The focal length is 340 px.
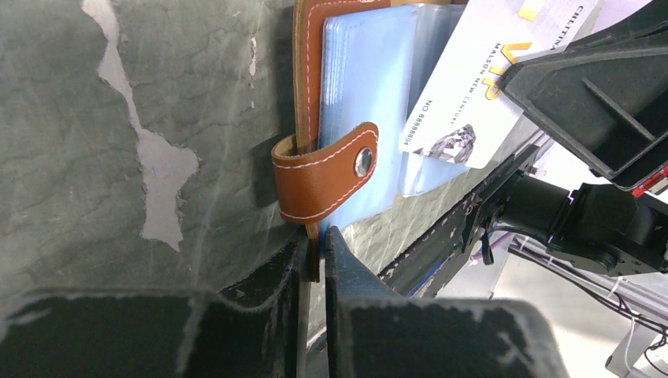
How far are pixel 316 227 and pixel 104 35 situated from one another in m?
0.083

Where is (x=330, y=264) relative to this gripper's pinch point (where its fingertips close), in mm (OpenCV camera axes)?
(5, 4, -50)

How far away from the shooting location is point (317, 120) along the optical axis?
10.5cm

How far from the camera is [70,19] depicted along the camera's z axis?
6.6cm

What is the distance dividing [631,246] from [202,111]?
382mm

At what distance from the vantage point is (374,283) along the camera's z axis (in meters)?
0.085

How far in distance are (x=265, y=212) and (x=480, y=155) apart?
0.363 ft

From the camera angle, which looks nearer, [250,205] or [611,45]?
[250,205]

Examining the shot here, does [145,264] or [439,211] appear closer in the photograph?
[145,264]

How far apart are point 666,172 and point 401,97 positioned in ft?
0.432

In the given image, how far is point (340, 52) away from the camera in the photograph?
0.097 meters

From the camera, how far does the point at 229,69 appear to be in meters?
0.095

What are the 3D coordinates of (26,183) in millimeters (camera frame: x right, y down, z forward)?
(-65, -2, 71)

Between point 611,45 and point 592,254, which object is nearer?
point 611,45

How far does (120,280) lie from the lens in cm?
9.6

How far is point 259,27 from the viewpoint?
3.81 inches

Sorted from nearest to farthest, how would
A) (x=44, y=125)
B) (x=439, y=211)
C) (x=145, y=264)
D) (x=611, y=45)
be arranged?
(x=44, y=125) < (x=145, y=264) < (x=611, y=45) < (x=439, y=211)

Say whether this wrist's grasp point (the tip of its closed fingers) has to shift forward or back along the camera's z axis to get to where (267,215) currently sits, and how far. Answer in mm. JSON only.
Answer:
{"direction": "back", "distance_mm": 19}

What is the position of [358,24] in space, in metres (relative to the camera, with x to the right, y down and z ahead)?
(0.008, -0.049, 0.099)

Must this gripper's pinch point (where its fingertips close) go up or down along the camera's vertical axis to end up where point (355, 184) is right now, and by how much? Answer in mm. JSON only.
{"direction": "up", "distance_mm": 20}

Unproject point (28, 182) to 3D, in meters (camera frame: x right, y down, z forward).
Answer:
(-0.065, -0.002, 0.071)

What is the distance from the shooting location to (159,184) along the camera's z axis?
93 mm

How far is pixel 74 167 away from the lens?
0.252ft

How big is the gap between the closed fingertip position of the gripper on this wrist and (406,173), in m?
0.064

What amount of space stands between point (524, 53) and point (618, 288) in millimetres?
694

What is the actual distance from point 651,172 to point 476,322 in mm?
184

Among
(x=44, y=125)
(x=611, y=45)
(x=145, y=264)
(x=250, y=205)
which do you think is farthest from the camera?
(x=611, y=45)
